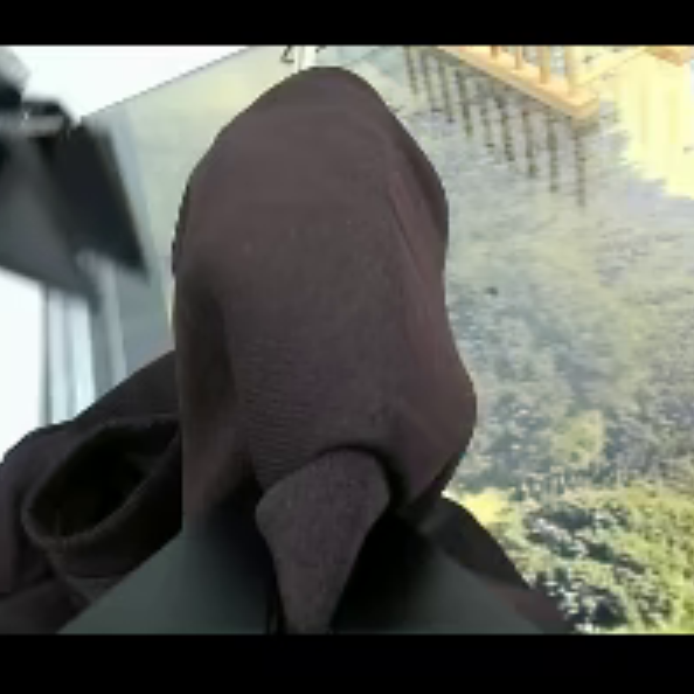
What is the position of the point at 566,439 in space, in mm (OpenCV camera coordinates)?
(129, 55, 481)

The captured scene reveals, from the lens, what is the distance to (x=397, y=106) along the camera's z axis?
832 mm

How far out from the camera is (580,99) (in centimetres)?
74.9

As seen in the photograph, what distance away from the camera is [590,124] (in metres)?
0.716

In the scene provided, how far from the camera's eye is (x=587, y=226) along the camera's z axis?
617 mm

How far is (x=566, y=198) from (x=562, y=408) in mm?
220

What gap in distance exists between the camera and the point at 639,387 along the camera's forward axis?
0.496m

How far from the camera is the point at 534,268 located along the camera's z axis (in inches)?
23.55

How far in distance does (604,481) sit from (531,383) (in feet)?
0.281

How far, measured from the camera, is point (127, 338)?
65.8 centimetres

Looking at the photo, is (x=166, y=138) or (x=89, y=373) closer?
(x=89, y=373)

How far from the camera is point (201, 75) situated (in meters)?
1.024

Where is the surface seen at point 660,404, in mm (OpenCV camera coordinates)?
(183, 34, 483)

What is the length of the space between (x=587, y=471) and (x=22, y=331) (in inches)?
19.47

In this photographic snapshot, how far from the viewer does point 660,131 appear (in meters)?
0.681

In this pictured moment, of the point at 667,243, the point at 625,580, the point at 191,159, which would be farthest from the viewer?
the point at 191,159

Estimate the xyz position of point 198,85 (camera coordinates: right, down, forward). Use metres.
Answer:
(-0.185, -0.324, 1.001)

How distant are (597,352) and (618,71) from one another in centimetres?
36.2

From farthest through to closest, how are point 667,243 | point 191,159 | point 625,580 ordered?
1. point 191,159
2. point 667,243
3. point 625,580

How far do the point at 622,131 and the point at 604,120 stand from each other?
0.025 m

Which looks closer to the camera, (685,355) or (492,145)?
(685,355)

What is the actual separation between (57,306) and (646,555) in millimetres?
535

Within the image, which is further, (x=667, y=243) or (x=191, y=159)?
(x=191, y=159)
